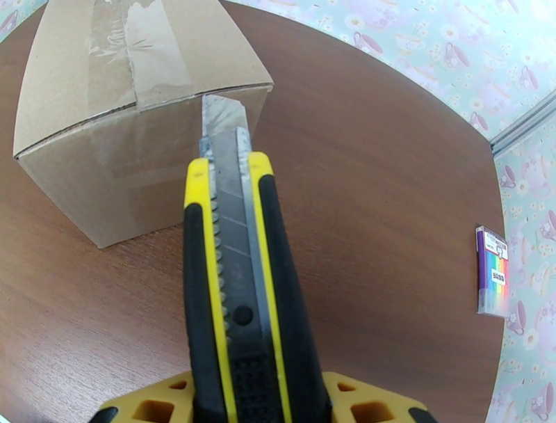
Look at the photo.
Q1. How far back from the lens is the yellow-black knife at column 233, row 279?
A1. 77 mm.

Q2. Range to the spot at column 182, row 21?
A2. 126 mm.

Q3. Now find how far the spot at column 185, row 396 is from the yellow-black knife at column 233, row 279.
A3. 37 mm.

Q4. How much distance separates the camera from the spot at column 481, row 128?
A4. 515 mm.

